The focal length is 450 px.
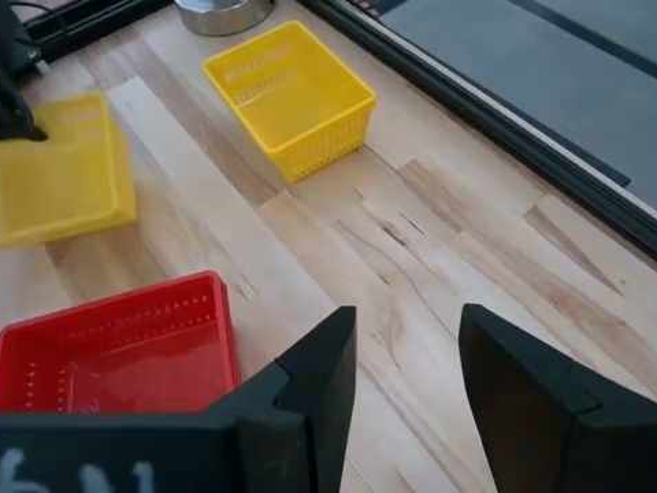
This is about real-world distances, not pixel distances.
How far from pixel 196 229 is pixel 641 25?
7.080ft

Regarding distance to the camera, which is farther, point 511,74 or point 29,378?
point 511,74

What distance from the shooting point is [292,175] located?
0.431 meters

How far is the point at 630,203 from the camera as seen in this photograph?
1.204ft

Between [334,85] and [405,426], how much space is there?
330mm

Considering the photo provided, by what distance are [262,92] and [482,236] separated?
0.286 m

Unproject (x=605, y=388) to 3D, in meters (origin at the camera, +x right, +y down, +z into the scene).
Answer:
(0.040, 0.021, 0.061)

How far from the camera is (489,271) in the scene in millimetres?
370

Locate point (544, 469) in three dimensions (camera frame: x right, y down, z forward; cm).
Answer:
(3.1, 3.2, 6.2)

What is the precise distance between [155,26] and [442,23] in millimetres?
1631

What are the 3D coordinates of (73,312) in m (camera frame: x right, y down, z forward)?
(-0.174, 0.046, 0.321)

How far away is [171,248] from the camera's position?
1.401ft

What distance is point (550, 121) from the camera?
1.536m

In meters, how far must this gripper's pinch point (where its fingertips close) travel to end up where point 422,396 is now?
0.245

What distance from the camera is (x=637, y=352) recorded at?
31.9 cm

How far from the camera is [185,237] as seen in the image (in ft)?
1.415

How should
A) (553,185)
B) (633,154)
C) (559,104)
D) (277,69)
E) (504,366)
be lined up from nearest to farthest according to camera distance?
1. (504,366)
2. (553,185)
3. (277,69)
4. (633,154)
5. (559,104)

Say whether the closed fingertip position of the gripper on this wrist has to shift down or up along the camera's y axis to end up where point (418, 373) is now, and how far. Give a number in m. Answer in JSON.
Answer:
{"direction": "down", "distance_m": 0.078}

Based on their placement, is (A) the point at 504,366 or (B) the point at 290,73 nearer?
(A) the point at 504,366

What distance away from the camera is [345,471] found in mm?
311

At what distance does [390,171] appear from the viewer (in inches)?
17.25

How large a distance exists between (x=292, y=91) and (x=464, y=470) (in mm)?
408

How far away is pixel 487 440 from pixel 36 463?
0.241 feet

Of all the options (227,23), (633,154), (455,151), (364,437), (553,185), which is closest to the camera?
(364,437)

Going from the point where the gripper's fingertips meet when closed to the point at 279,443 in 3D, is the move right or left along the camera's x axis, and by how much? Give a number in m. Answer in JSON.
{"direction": "left", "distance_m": 0.026}

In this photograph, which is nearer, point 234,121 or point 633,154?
point 234,121

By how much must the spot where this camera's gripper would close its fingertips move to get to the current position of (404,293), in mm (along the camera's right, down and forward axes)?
(44, 21, 264)
